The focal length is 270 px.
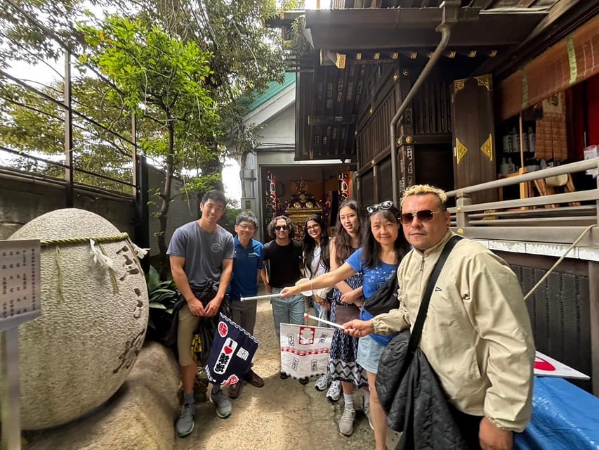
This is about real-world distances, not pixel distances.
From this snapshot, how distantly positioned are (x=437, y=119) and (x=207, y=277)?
4538 mm

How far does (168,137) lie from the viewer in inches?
150

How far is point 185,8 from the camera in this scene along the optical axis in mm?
6266

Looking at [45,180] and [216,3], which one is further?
[216,3]

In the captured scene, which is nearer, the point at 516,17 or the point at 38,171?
the point at 38,171

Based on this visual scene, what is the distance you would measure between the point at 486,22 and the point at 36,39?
5.44 meters

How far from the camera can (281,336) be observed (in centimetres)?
297

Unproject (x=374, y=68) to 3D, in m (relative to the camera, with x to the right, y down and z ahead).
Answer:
(1.66, -3.45, 6.00)

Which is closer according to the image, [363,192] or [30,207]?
[30,207]

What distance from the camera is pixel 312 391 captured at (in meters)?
3.25

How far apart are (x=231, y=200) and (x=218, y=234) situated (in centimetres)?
795

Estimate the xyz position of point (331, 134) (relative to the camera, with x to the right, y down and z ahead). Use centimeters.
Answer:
(100, -280, 843)

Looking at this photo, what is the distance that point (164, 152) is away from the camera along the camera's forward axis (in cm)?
372

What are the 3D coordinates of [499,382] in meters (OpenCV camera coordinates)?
(0.81, 0.64, 1.10)

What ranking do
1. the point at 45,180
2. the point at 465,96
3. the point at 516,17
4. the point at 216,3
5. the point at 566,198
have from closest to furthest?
the point at 566,198, the point at 45,180, the point at 516,17, the point at 465,96, the point at 216,3

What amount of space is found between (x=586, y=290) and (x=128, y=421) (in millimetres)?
3707

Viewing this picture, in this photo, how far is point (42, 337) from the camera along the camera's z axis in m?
1.71

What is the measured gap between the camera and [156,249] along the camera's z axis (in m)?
4.92

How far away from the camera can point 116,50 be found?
301 centimetres

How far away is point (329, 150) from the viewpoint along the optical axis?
29.5 ft

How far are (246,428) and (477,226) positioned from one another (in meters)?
3.74

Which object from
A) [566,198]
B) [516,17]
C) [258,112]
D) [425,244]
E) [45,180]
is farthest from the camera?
[258,112]

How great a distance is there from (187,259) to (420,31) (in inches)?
165
